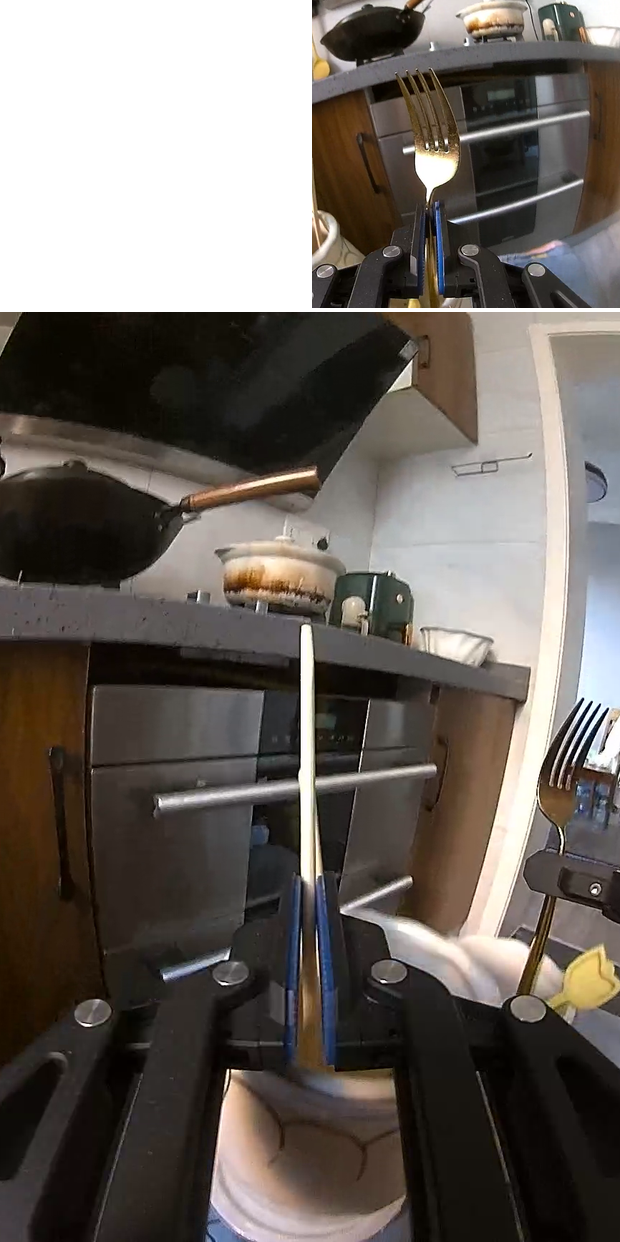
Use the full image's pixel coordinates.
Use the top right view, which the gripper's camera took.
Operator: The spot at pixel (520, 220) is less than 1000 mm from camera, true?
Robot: yes
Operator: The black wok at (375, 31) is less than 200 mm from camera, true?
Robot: no
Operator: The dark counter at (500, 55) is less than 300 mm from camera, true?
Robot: no
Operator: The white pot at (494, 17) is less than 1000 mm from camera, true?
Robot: yes
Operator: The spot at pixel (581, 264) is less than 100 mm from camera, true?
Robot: no
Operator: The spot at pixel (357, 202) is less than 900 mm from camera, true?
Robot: yes
